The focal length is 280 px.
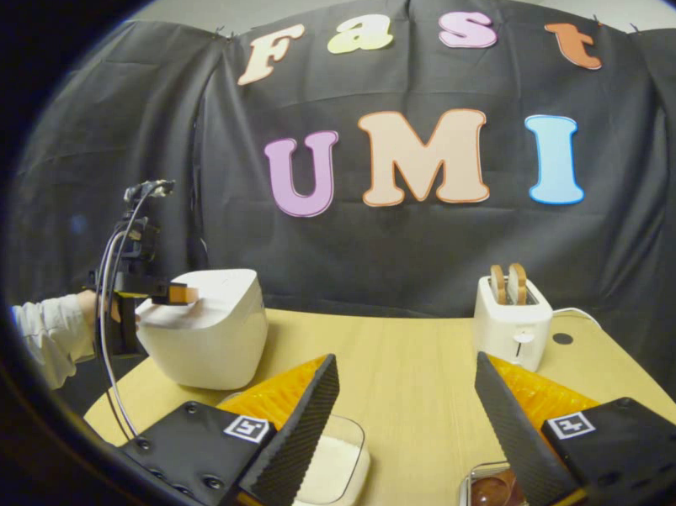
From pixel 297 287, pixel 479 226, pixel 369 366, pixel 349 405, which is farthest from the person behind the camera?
pixel 297 287

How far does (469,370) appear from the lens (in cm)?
45.6

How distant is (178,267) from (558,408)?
1.163 m

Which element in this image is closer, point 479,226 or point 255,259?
point 479,226

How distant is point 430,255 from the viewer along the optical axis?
74.1 centimetres

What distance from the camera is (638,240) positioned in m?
0.432

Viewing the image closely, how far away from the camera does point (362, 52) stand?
0.623m

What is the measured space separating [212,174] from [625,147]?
4.646 feet

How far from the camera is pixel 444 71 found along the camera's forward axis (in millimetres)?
586

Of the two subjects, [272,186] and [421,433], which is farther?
[272,186]

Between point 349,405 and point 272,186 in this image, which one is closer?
point 349,405

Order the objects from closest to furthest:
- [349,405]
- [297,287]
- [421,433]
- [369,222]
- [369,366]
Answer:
[421,433]
[349,405]
[369,366]
[369,222]
[297,287]

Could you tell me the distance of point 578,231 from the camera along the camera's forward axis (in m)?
0.537

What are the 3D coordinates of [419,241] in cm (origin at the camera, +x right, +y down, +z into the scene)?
(23.1, -3.7, 74.3)

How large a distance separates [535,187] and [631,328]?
27.43 inches

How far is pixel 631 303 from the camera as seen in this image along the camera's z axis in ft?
1.527

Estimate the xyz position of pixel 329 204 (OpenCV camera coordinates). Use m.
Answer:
(-0.029, -0.163, 0.801)

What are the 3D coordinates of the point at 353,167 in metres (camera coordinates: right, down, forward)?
(0.036, -0.276, 0.741)

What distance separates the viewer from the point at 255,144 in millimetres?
803

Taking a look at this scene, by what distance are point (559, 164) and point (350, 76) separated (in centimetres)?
69.2

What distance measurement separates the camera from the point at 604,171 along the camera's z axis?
460 mm

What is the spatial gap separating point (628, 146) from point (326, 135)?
0.975 meters

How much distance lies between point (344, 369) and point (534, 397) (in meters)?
0.499
